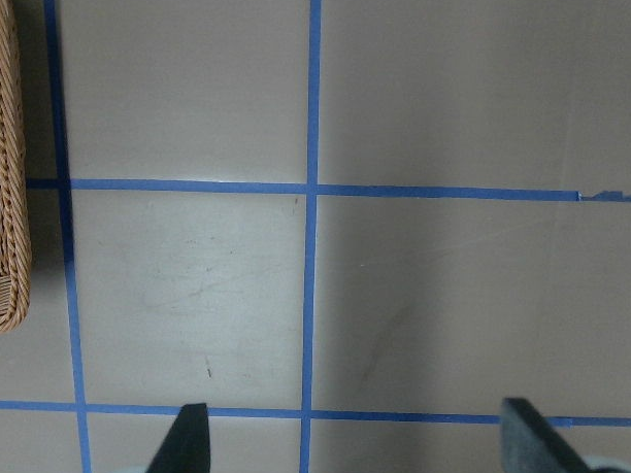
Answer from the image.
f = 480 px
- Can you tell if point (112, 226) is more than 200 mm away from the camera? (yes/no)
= Yes
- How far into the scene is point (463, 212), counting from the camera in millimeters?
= 458
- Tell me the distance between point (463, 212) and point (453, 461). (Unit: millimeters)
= 271
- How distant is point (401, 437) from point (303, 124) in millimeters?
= 342
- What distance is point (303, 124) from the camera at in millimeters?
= 443
